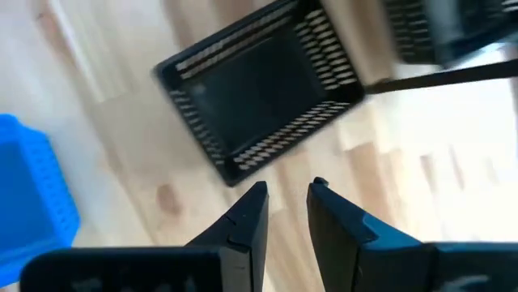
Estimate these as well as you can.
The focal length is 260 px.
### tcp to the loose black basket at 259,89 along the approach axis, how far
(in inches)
It's 6.9 inches.

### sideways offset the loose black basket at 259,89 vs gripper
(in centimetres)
About 1.7 centimetres left, I think.

